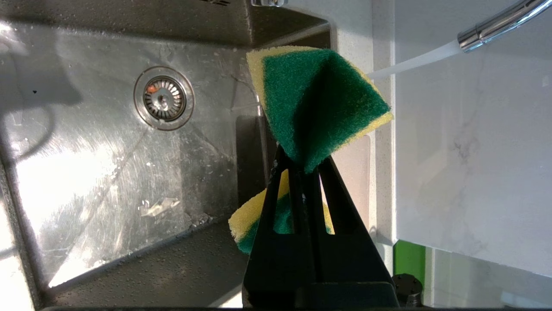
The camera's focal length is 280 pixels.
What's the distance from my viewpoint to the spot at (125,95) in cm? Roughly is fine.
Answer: roughly 46 centimetres
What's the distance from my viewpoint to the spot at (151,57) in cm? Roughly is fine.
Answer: roughly 48 centimetres
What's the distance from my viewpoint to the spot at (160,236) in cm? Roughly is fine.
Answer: roughly 50 centimetres
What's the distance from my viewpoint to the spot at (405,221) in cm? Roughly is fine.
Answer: roughly 62 centimetres
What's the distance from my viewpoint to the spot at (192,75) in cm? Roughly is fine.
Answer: roughly 53 centimetres
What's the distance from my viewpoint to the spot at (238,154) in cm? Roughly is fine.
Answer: roughly 61 centimetres
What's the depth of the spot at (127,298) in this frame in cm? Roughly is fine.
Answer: roughly 38 centimetres
